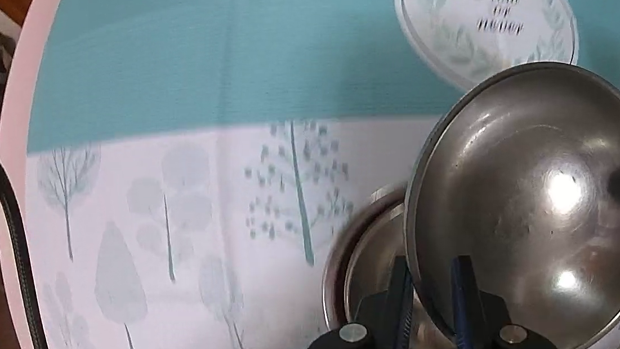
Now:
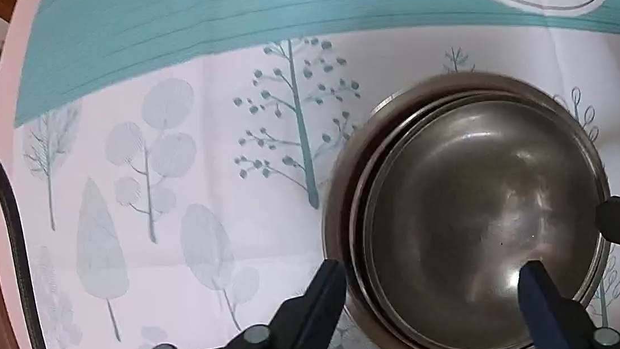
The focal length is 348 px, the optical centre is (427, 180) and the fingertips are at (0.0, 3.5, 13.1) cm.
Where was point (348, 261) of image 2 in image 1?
[341, 311]
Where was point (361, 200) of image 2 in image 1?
[354, 266]
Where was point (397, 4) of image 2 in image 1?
[382, 95]
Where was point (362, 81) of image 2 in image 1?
[350, 164]
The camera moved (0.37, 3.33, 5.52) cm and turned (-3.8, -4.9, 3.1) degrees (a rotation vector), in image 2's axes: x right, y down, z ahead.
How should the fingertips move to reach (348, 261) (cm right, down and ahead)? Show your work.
In image 1: (341, 311)
Lens distortion: too large to triangulate
Estimated depth: about 13.8 cm
Right of the camera: about -3.3 cm
Down from the camera: about 3.3 cm
From the fingertips = (right, down, depth) - fingertips = (-3.3, 3.3, 13.8) - (0.0, 3.5, 13.1) = (-3.3, -0.2, 0.7) cm
Is that point where the fingertips would close? maybe
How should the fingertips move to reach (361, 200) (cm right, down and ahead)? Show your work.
In image 1: (354, 266)
Lens distortion: too large to triangulate
Estimated depth: about 13.8 cm
Right of the camera = (x - centre x) * depth / focal length = (361 - 427) * 13.8 / 348 = -2.6 cm
Down from the camera = (y - centre y) * depth / focal length = (200 - 180) * 13.8 / 348 = 0.8 cm
From the fingertips = (right, down, depth) - fingertips = (-2.6, 0.8, 13.8) - (0.0, 3.5, 13.1) = (-2.6, -2.7, 0.7) cm
Is that point where the fingertips would close? no
